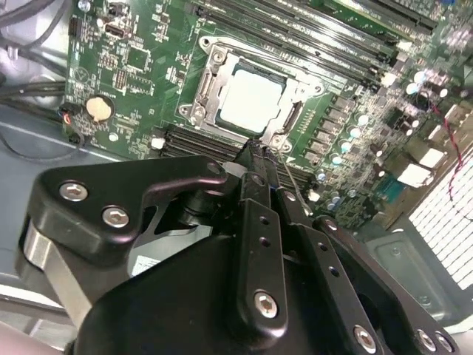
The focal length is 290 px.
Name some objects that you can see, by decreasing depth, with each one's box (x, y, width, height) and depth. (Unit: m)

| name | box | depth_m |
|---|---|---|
| black cable | [0, 98, 63, 26] | 0.261 |
| black cable | [0, 90, 64, 10] | 0.247 |
| black cable | [0, 34, 67, 43] | 0.241 |
| green motherboard | [66, 0, 407, 227] | 0.234 |
| black cable | [21, 0, 51, 50] | 0.232 |
| black cable | [0, 124, 86, 39] | 0.221 |
| black memory slot | [214, 0, 158, 75] | 0.221 |
| red wire | [432, 106, 41, 116] | 0.220 |
| black memory slot | [252, 0, 137, 61] | 0.212 |
| black memory slot | [356, 0, 81, 36] | 0.196 |

